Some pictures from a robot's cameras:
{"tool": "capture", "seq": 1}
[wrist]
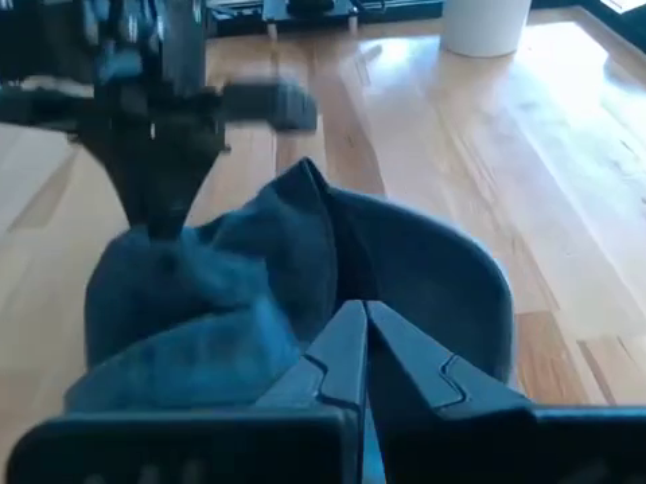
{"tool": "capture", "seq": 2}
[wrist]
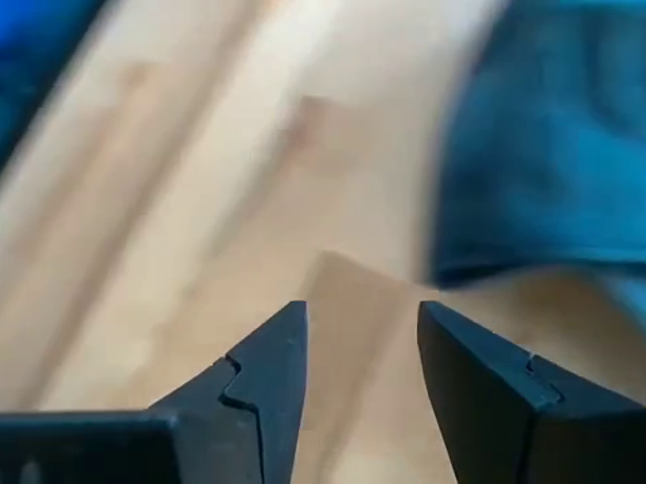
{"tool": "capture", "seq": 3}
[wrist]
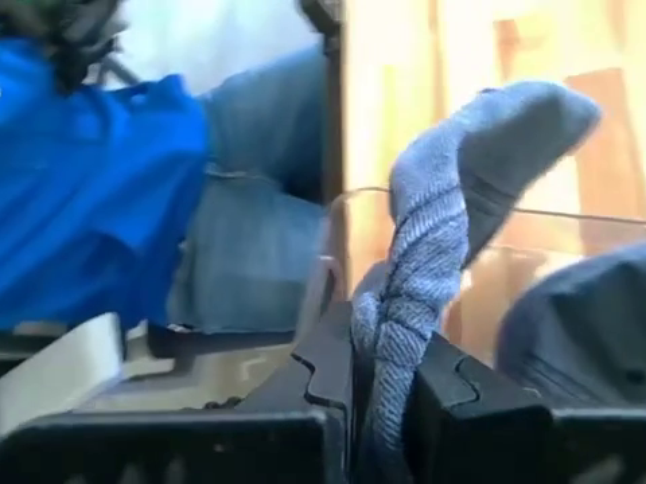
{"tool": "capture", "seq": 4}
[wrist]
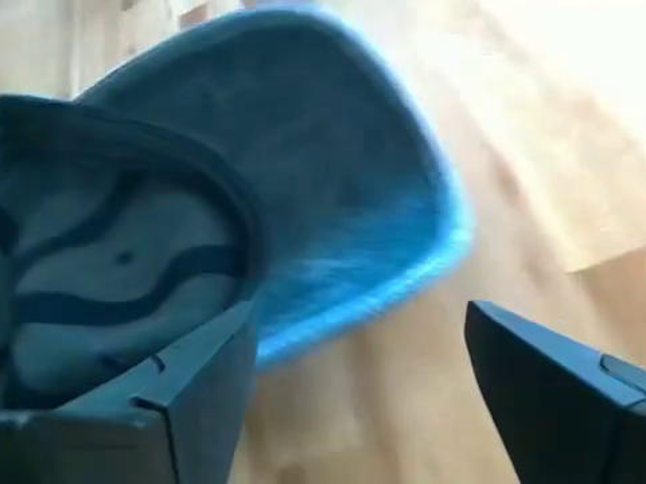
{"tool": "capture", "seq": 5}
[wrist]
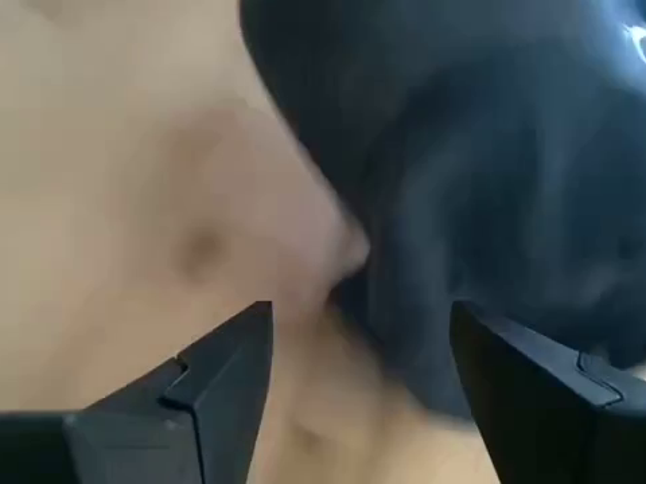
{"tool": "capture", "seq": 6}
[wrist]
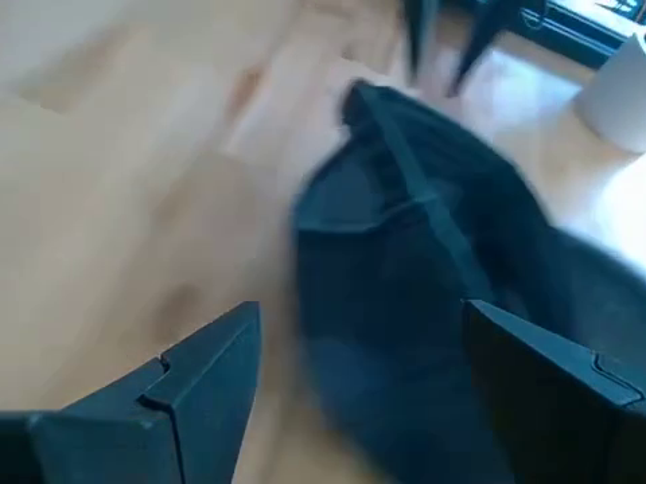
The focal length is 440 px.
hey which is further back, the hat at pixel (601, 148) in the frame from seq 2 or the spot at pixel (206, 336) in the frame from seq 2 the spot at pixel (206, 336) in the frame from seq 2
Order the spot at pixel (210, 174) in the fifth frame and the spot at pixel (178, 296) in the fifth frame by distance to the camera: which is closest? the spot at pixel (178, 296) in the fifth frame
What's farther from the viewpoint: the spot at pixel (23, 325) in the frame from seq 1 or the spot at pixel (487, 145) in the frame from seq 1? the spot at pixel (487, 145) in the frame from seq 1
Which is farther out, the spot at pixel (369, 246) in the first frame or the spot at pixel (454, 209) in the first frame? the spot at pixel (454, 209) in the first frame
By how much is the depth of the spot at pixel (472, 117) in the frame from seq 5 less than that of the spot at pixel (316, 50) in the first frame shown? 39.2 centimetres
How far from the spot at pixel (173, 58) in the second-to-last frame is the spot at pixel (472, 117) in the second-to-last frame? 19.6 centimetres
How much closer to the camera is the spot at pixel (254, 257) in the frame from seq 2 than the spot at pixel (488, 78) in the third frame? 16.8 centimetres
